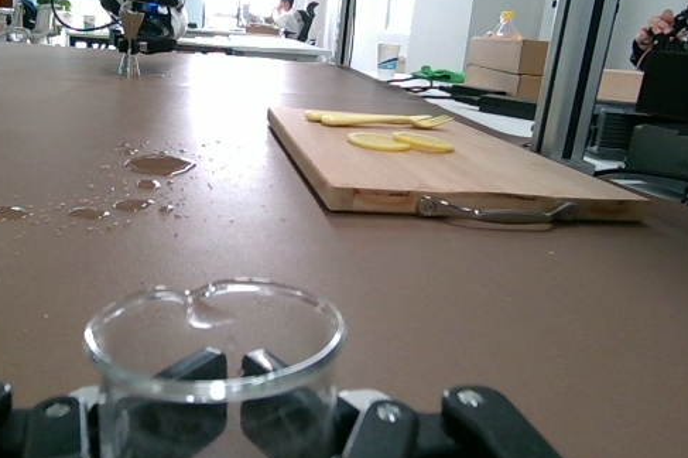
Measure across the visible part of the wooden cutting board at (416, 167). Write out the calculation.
Real size ~ 24.8 cm
Opposite edges: (292, 157), (606, 183)
Size in pixels = sqrt((606 - 292)**2 + (183 - 157)**2) = 315 px
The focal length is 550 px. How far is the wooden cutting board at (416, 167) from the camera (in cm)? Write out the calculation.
Depth = focal length * real size / size in pixels = 550 * 24.8 / 315 = 43.3 cm
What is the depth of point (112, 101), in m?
0.721
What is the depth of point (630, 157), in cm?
53.0
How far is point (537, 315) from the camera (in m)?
0.243
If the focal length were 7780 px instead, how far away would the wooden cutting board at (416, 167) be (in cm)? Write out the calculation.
Depth = focal length * real size / size in pixels = 7780 * 24.8 / 315 = 612.5 cm
